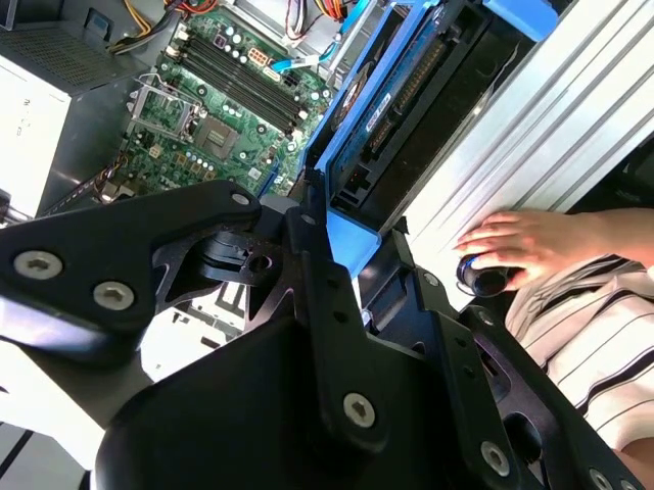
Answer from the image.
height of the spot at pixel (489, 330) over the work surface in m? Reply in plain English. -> It's 0.379 metres up.
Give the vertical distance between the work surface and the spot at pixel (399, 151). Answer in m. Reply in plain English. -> It's 0.331 metres up.
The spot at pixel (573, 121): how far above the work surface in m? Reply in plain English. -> It's 0.000 metres up.
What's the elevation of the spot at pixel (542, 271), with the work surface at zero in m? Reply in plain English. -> Its height is 0.058 metres.
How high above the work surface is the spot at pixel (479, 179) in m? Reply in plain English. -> Its height is 0.000 metres.
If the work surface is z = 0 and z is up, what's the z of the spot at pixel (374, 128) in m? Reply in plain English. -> It's 0.328 metres up.
